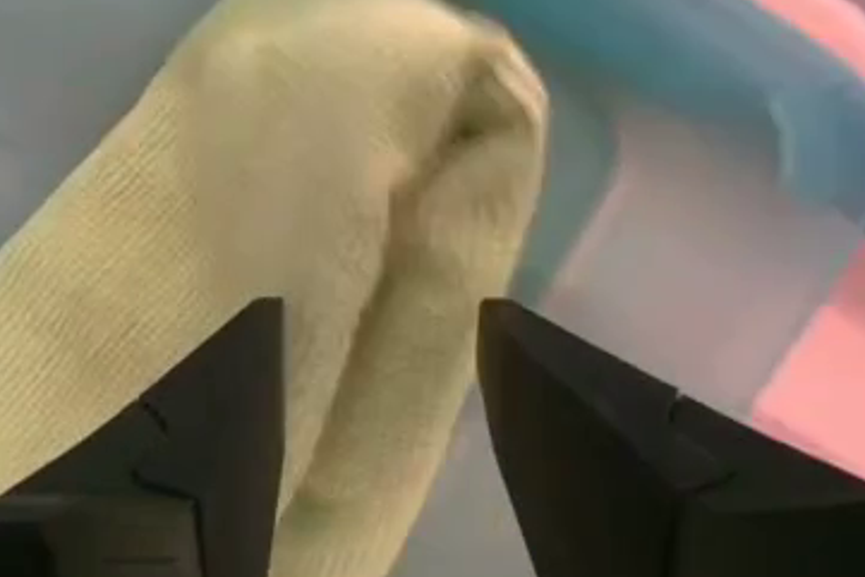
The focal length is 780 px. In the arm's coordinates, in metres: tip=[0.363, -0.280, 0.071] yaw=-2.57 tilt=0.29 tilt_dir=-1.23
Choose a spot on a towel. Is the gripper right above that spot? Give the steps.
Towel: pixel (312, 175)
Spot straight below the gripper: (369, 278)
Offset right in the picture ~ -0.011 m
Offset up in the picture ~ 0.020 m
Picture right, in the arm's axes = (cos(yaw), sin(yaw)) = (cos(-2.57), sin(-2.57)) = (-0.841, -0.541)
Picture up, in the arm's axes = (-sin(yaw), cos(yaw)) = (0.541, -0.841)
Move = offset right * picture right + offset up * picture up = -0.011 * (-0.841, -0.541) + 0.020 * (0.541, -0.841) = (0.020, -0.011) m
New position = tip + move = (0.363, -0.280) + (0.020, -0.011) = (0.383, -0.291) m
Distance to move = sqrt(0.020**2 + (-0.011)**2) = 0.023 m
Lined up (within 0.02 m)? 0.023 >= 0.02, so no
